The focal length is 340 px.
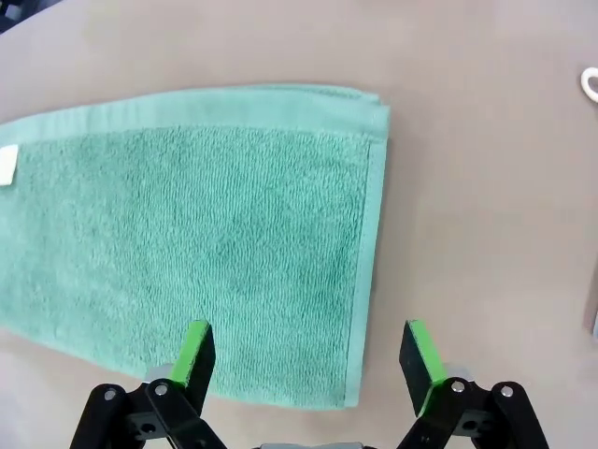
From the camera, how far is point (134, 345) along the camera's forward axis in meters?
0.196

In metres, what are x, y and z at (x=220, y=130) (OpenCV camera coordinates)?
(-0.041, -0.053, 0.167)

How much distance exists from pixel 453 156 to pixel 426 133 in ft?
0.060

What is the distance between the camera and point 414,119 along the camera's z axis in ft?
0.511

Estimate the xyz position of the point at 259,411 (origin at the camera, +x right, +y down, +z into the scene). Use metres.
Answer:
(-0.027, 0.118, 0.203)

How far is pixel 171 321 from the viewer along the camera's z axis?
19.0 centimetres

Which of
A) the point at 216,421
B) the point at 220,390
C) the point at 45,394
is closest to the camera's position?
the point at 220,390

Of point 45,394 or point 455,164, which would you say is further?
point 45,394

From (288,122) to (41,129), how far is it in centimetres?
18.6

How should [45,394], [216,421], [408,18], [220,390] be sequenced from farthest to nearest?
[45,394] > [216,421] > [220,390] > [408,18]

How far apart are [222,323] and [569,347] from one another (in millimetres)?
221

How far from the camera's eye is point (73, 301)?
203 mm

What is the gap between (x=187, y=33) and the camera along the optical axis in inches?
6.44

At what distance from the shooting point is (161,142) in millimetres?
174

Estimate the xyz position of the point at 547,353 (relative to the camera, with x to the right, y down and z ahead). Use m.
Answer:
(0.157, 0.076, 0.165)

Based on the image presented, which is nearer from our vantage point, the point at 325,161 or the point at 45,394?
the point at 325,161

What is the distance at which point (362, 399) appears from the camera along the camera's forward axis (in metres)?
0.189

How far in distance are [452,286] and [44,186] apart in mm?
273

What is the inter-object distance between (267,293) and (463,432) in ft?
0.385

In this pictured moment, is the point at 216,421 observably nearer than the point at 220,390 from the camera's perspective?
No

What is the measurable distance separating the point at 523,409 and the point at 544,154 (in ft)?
0.451

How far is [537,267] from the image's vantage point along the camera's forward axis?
15.8 cm

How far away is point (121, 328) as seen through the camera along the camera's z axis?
0.649 feet
